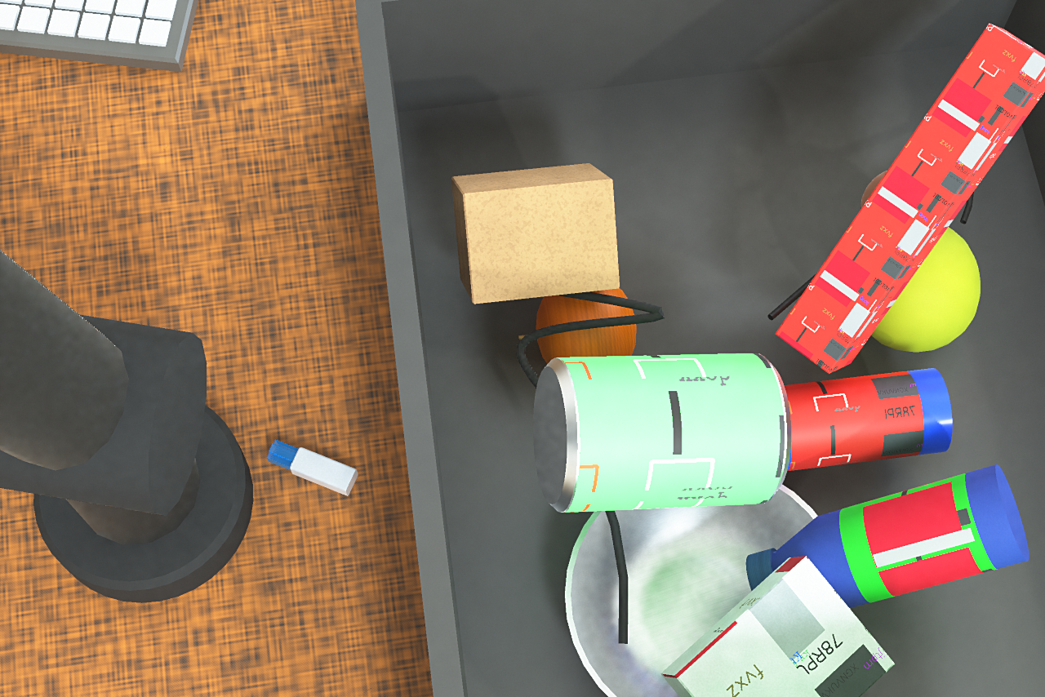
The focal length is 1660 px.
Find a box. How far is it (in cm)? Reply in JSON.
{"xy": [783, 644], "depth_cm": 79.5}
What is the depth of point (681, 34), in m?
0.967
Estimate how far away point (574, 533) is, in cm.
90.5
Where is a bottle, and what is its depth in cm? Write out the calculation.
Pixel: (909, 539)
Endpoints: (870, 500), (897, 595)
Size in the image = √((897 - 870)² + (595 - 500)²) = 99 px
Physical size ≈ 4.8 cm
Distance = focal length · physical size / size in the image = 1660 · 4.8 / 99 = 80.5 cm
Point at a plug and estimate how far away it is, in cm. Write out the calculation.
Pixel: (313, 467)
Endpoints: (270, 449), (354, 483)
Size in the image = √((354 - 270)² + (483 - 449)²) = 91 px
Physical size ≈ 5.1 cm
Distance = focal length · physical size / size in the image = 1660 · 5.1 / 91 = 93.0 cm
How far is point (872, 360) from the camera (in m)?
0.942
